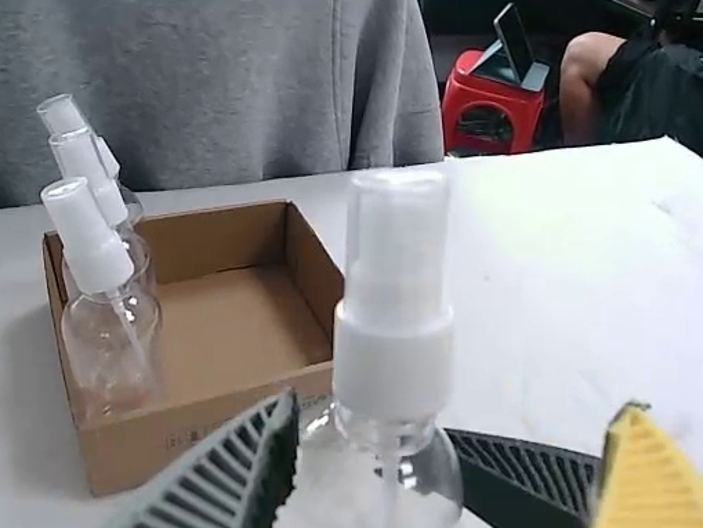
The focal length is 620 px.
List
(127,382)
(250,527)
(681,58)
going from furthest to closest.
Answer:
(681,58) > (127,382) > (250,527)

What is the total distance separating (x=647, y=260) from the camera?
1.779ft

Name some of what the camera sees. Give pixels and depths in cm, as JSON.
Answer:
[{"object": "box floor", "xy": [231, 307], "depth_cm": 45.5}]

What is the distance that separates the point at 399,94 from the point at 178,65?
21.8 cm

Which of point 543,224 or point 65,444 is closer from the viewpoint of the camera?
point 65,444

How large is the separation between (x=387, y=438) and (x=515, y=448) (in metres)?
0.043

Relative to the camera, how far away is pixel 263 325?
0.444m

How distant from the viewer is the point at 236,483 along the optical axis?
96 mm

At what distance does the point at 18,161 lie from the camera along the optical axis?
1.631 feet

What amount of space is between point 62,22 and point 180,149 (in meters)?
0.133

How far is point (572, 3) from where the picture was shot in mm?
2091

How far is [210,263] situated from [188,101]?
0.148 metres

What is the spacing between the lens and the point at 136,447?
319 millimetres

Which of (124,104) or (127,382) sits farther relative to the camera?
(124,104)

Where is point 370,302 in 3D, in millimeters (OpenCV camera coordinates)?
(4, 7, 116)

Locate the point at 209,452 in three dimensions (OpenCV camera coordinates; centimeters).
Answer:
(-2.3, 3.1, 10.1)

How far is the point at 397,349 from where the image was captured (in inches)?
4.61

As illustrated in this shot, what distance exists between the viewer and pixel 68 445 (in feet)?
1.170
